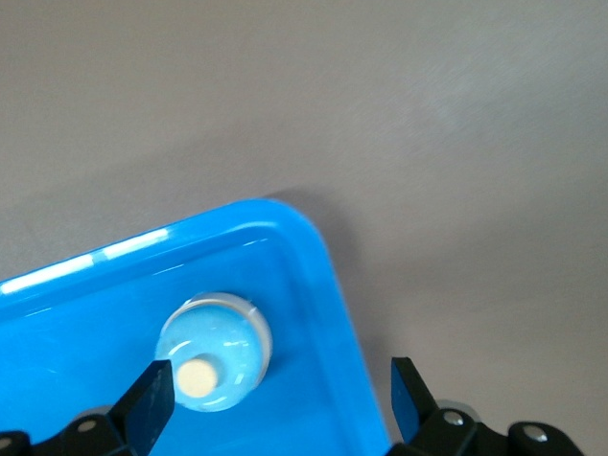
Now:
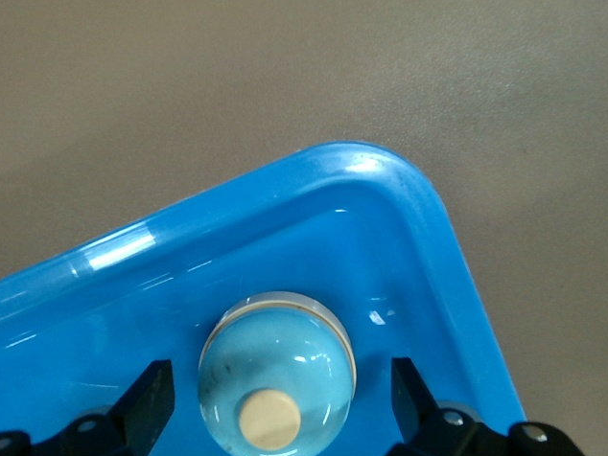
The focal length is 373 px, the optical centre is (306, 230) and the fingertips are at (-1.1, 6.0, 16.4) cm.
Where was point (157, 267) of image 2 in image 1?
[139, 268]
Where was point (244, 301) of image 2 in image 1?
[198, 295]
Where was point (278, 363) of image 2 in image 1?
[208, 342]
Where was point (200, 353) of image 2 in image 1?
[162, 331]
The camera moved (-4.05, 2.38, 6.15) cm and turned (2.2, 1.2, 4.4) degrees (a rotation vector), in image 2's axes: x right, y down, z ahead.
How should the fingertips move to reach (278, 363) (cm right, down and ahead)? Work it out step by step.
Match in image 1: (208, 342)
Lens distortion: small
Without the rotation = (208, 342) rotated by (-2.2, -1.2, -4.4) degrees = (208, 366)
Shift in x = 208 - 278 = -70 px
Pixels from centre = 208 - 306 = -98 px
Depth = (focal length · move right - pixels from centre · move ahead) / shift = (373 · (-4.05) - (-98) · 6.15) / (-70) = (-1510.65 - (-602.7)) / (-70) = -907.95 / (-70) = 13.0 cm
Right of the camera = (x - centre x) · depth / focal length = (278 - 306) · 13.0 / 373 = -1.0 cm
Down from the camera = (y - centre y) · depth / focal length = (363 - 230) · 13.0 / 373 = 4.6 cm
From the fingertips = (right, down, depth) - fingertips = (-1.0, 4.6, 13.0) - (-1.1, 6.0, 16.4) = (0.1, -1.4, -3.4) cm
Would closing now pinch that exact spot? maybe
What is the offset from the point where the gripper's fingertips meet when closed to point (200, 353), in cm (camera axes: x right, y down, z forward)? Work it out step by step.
Match in image 1: (162, 331)
Lens distortion: small
Without the rotation = (162, 331) rotated by (-2.2, -1.2, -4.4) degrees = (160, 359)
Shift in x = 160 - 200 = -40 px
Pixels from centre = 160 - 306 = -146 px
Depth = (focal length · move right - pixels from centre · move ahead) / shift = (373 · (-4.05) - (-146) · 6.15) / (-40) = (-1510.65 - (-897.9)) / (-40) = -612.75 / (-40) = 15.3 cm
Right of the camera = (x - centre x) · depth / focal length = (200 - 306) · 15.3 / 373 = -4.3 cm
Down from the camera = (y - centre y) · depth / focal length = (353 - 230) · 15.3 / 373 = 5.0 cm
From the fingertips = (right, down, depth) - fingertips = (-4.3, 5.0, 15.3) - (-1.1, 6.0, 16.4) = (-3.2, -1.0, -1.1) cm
Would closing now pinch that exact spot? maybe
